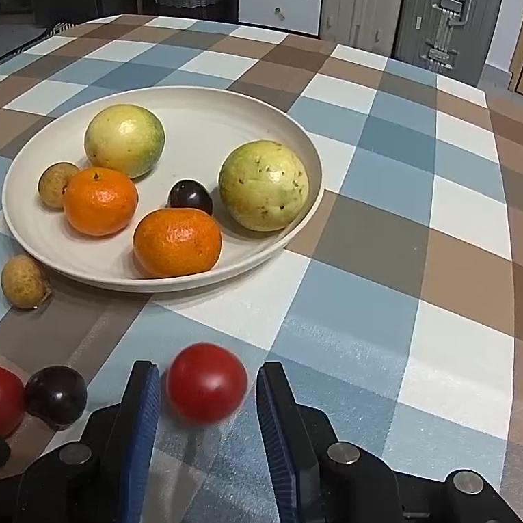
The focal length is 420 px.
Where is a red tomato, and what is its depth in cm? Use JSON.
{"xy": [207, 378], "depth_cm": 14.2}
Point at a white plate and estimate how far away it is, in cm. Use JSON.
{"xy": [204, 122], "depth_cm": 30.8}
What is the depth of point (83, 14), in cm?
207.6
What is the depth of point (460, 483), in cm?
6.4
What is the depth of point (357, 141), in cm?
31.1
